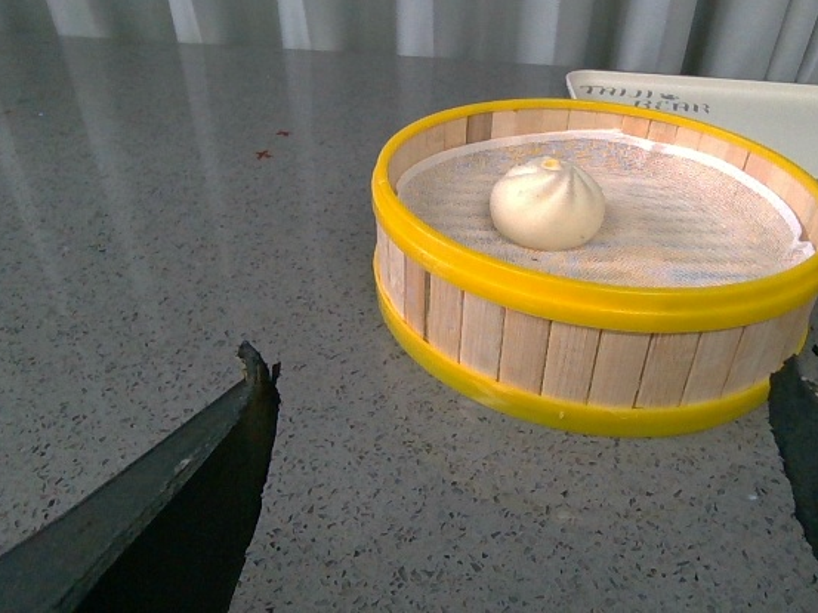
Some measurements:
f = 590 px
For the next grasp on the steamer basket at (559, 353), shift left or shift right? Answer in a sentence.

For alignment with the steamer basket, the direction of travel is right.

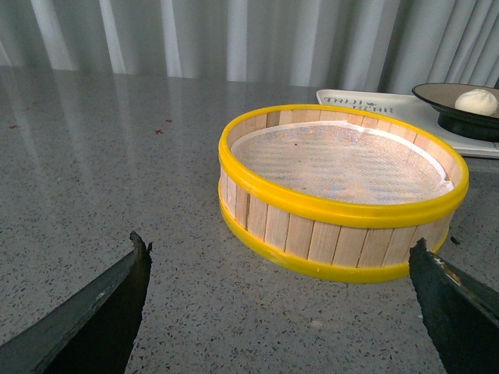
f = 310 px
For the next grasp on the steamer basket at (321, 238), shift left or shift right? Answer in a sentence.

For alignment with the steamer basket, the direction of travel is right.

